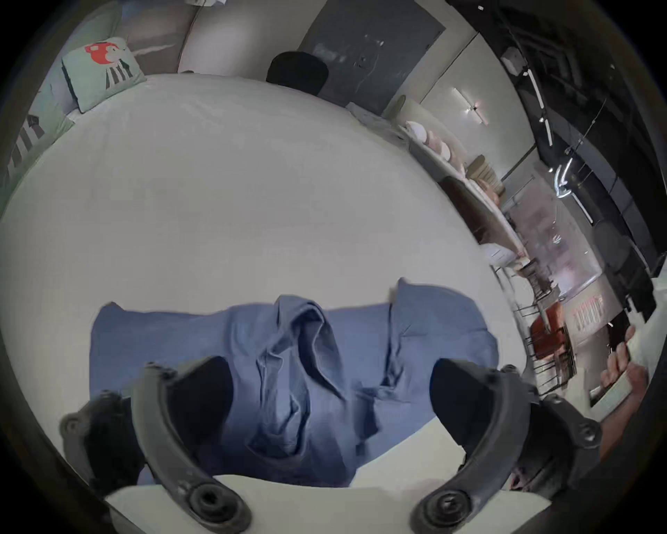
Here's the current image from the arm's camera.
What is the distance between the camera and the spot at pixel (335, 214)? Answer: 26.6 cm or so.
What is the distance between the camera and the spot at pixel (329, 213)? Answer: 26.1 cm or so.
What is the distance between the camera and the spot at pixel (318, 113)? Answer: 58.6 cm or so.
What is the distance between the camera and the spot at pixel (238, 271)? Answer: 15.9 cm or so.
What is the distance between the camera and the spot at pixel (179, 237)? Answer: 14.5 cm or so.
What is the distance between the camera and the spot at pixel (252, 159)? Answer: 25.3 cm or so.
